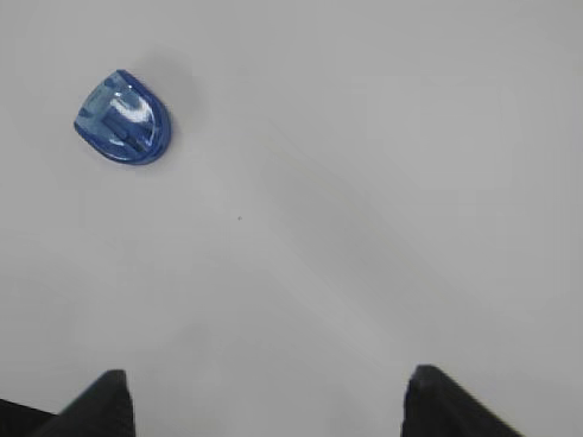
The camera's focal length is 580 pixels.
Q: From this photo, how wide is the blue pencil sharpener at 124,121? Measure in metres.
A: 0.041 metres
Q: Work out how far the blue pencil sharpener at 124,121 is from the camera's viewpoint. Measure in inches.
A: 10.5 inches
